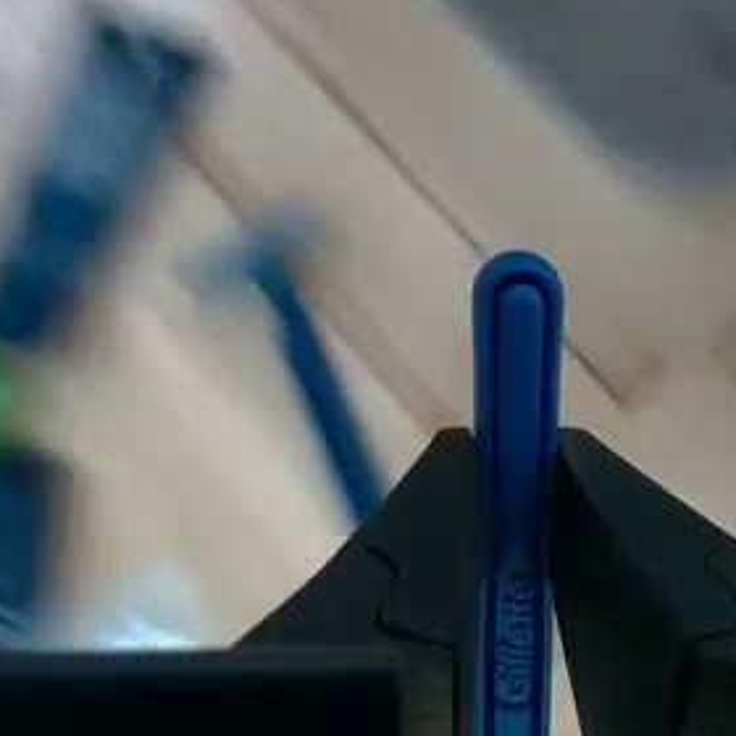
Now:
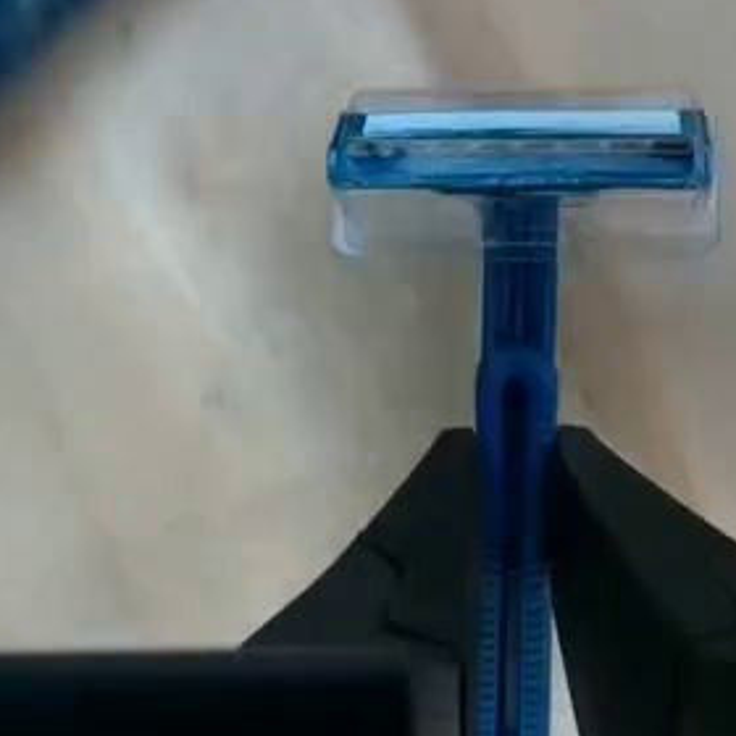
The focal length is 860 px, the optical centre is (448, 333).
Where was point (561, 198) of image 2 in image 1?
[284, 249]
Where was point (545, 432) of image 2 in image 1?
on the gripper
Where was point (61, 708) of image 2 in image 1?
on the gripper
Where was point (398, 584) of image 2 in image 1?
on the gripper
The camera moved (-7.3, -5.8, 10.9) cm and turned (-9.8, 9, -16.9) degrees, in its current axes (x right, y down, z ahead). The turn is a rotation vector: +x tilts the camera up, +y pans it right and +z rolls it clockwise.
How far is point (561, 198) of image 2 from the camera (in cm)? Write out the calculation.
In image 1: (284, 249)
Lens distortion: small
Corrected for the turn = (284, 249) rotated by (9.8, -9, 16.9) degrees = (188, 22)
Disparity in x = 188 - 561 = -373 px
Pixels from centre = 188 - 448 = -260 px
Depth = (focal length × move right - pixels from centre × move ahead) / disparity = (860 × (-7.3) - (-260) × 10.9) / (-373) = (-6278 - (-2834)) / (-373) = -3444 / (-373) = 9.2 cm
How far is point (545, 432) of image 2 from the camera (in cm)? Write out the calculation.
In image 1: it moves with the camera, so can't triangulate
Depth by eye ≈ 9.6 cm
